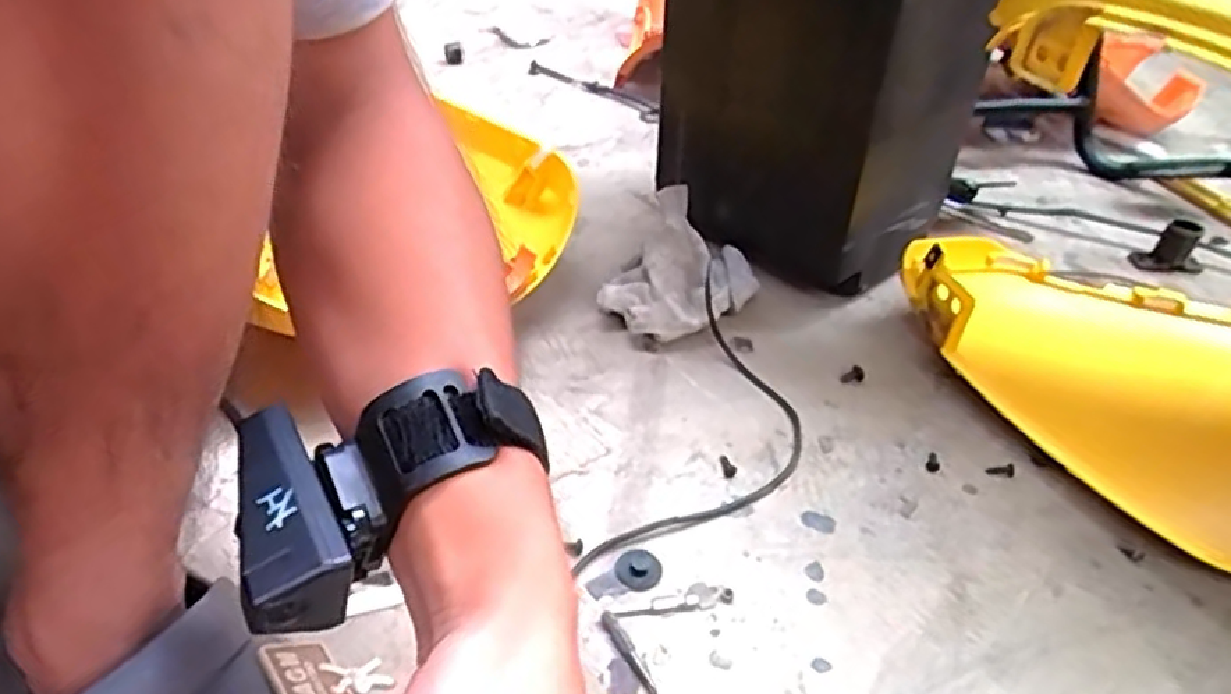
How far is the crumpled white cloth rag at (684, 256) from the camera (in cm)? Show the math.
Opposite edges: (654, 195), (745, 304)
Actual span ≈ 10.6 cm
Apparent span = sqrt((745 - 654)^2 + (304 - 195)^2) = 142 px
Focal length ≈ 860 px
Distance = focal length * actual span / apparent span = 860 * 10.6 / 142 = 64.2 cm
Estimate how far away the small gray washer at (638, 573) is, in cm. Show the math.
Opposite edges: (614, 570), (662, 570)
Actual span ≈ 2.6 cm
Apparent span = 662 - 614 = 48 px
Distance = focal length * actual span / apparent span = 860 * 2.6 / 48 = 46.6 cm
